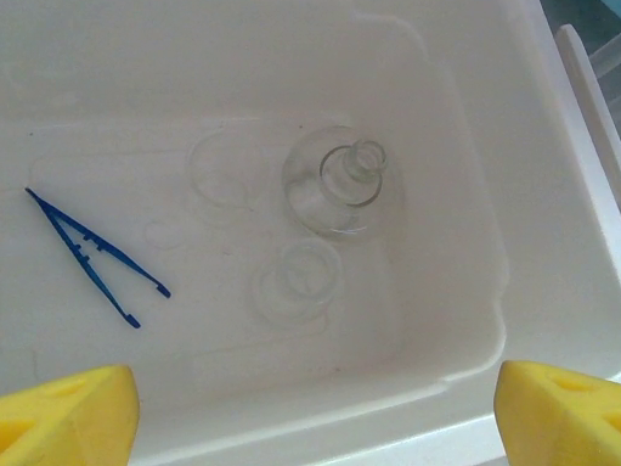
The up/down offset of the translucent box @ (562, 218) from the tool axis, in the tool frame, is 2.1cm down.
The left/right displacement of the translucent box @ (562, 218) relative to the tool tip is 10.6cm to the right.
